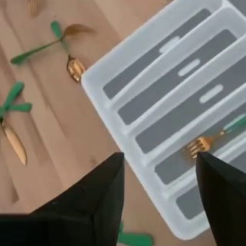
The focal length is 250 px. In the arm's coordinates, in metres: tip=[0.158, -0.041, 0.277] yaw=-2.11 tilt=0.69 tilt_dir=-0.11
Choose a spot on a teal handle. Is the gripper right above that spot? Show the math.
Teal handle: pixel (135, 239)
Going straight down, the gripper lands at: (205, 177)
Error right in the image ≈ -0.110 m
Error up in the image ≈ -0.094 m
Image right, in the arm's axes = (cos(yaw), sin(yaw)) = (cos(-2.11), sin(-2.11)) = (-0.513, -0.858)
Image up, in the arm's axes = (-sin(yaw), cos(yaw)) = (0.858, -0.513)
Move = error right * image right + error up * image up = -0.110 * (-0.513, -0.858) + (-0.094) * (0.858, -0.513) = (-0.024, 0.143) m
Target = tip + move = (0.158, -0.041) + (-0.024, 0.143) = (0.134, 0.102) m
Distance to move = sqrt((-0.024)^2 + 0.143^2) = 0.145 m
Lined up (within 0.02 m)? 0.145 >= 0.02, so no
